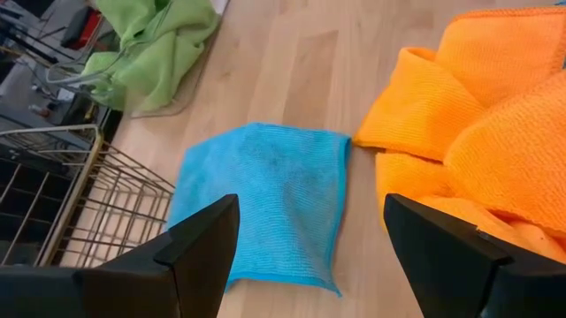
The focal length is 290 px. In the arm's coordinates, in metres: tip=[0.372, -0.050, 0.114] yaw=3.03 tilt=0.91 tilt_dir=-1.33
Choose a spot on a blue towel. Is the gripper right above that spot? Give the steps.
Blue towel: pixel (274, 163)
Going straight down, the gripper lands at: (369, 260)
Offset right in the picture ~ -0.061 m
Offset up in the picture ~ 0.078 m
Picture right, in the arm's axes = (cos(yaw), sin(yaw)) = (cos(3.03), sin(3.03)) = (-0.994, 0.111)
Picture up, in the arm's axes = (-sin(yaw), cos(yaw)) = (-0.111, -0.994)
Move = offset right * picture right + offset up * picture up = -0.061 * (-0.994, 0.111) + 0.078 * (-0.111, -0.994) = (0.052, -0.084) m
New position = tip + move = (0.372, -0.050) + (0.052, -0.084) = (0.424, -0.134) m
Length of the move = sqrt(0.052**2 + (-0.084)**2) = 0.099 m
Lined up (within 0.02 m)? 0.099 >= 0.02, so no
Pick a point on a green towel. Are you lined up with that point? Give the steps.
Green towel: pixel (164, 27)
Going straight down, the gripper lands at: (369, 260)
Offset right in the picture ~ -0.211 m
Offset up in the picture ~ 0.296 m
Picture right, in the arm's axes = (cos(yaw), sin(yaw)) = (cos(3.03), sin(3.03)) = (-0.994, 0.111)
Picture up, in the arm's axes = (-sin(yaw), cos(yaw)) = (-0.111, -0.994)
Move = offset right * picture right + offset up * picture up = -0.211 * (-0.994, 0.111) + 0.296 * (-0.111, -0.994) = (0.177, -0.318) m
New position = tip + move = (0.372, -0.050) + (0.177, -0.318) = (0.549, -0.368) m
Length of the move = sqrt(0.177**2 + (-0.318)**2) = 0.364 m
Lined up (within 0.02 m)? 0.364 >= 0.02, so no
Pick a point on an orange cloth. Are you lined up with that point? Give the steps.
Orange cloth: pixel (488, 142)
Going straight down, the gripper lands at: (369, 260)
Offset right in the picture ~ 0.081 m
Offset up in the picture ~ 0.048 m
Picture right, in the arm's axes = (cos(yaw), sin(yaw)) = (cos(3.03), sin(3.03)) = (-0.994, 0.111)
Picture up, in the arm's axes = (-sin(yaw), cos(yaw)) = (-0.111, -0.994)
Move = offset right * picture right + offset up * picture up = 0.081 * (-0.994, 0.111) + 0.048 * (-0.111, -0.994) = (-0.086, -0.039) m
New position = tip + move = (0.372, -0.050) + (-0.086, -0.039) = (0.286, -0.089) m
Length of the move = sqrt((-0.086)**2 + (-0.039)**2) = 0.094 m
Lined up (within 0.02 m)? 0.094 >= 0.02, so no
